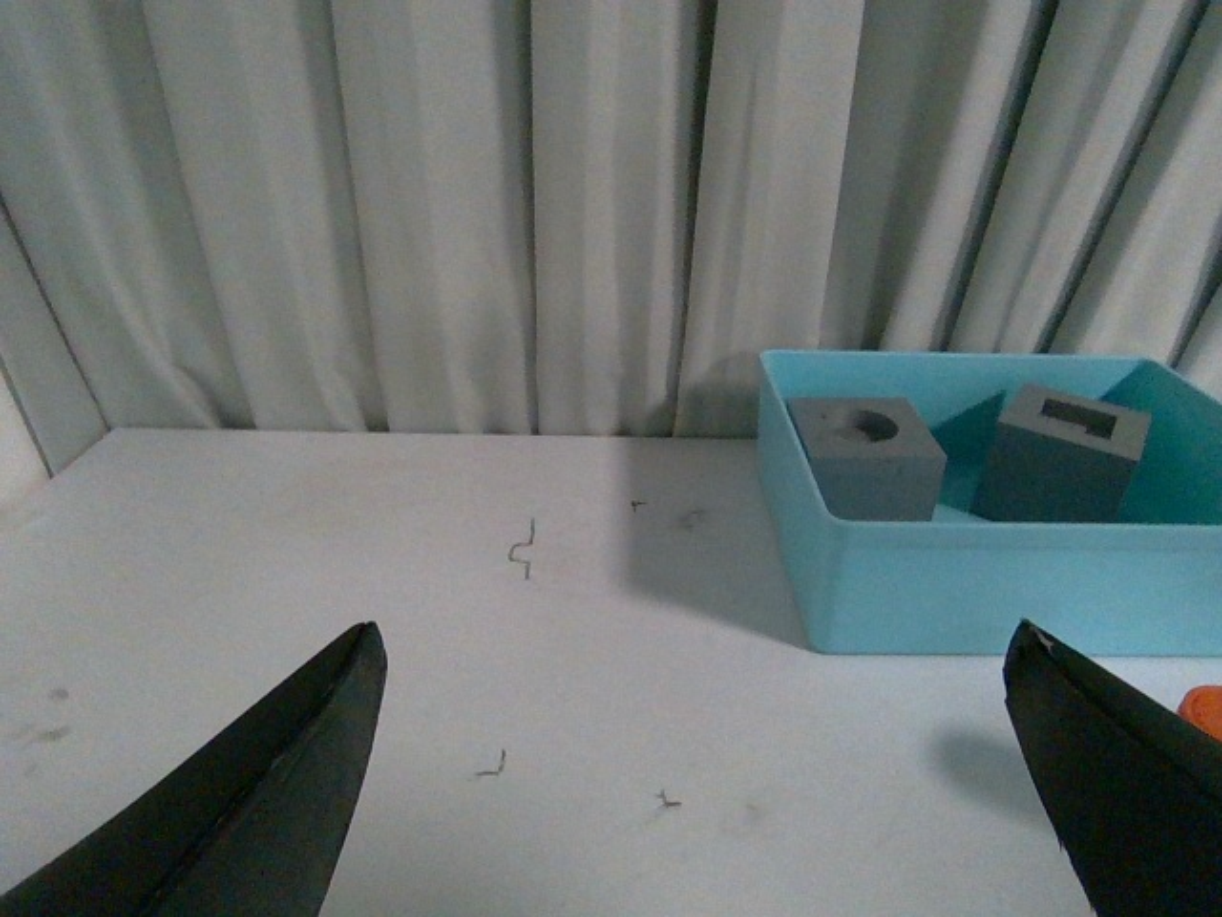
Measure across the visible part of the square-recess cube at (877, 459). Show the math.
True size ≈ 8.7 cm
Opposite edges: (808, 459), (944, 459)
Size in pixels = 944 − 808 = 136 px
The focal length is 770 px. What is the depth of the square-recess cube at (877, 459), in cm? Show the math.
Depth = focal length × true size ÷ size in pixels = 770 × 8.7 ÷ 136 = 49.3 cm
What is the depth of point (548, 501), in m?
0.591
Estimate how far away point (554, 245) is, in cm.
57.1
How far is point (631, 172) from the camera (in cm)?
54.5
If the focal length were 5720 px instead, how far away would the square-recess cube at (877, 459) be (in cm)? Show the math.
Depth = focal length × true size ÷ size in pixels = 5720 × 8.7 ÷ 136 = 365.9 cm
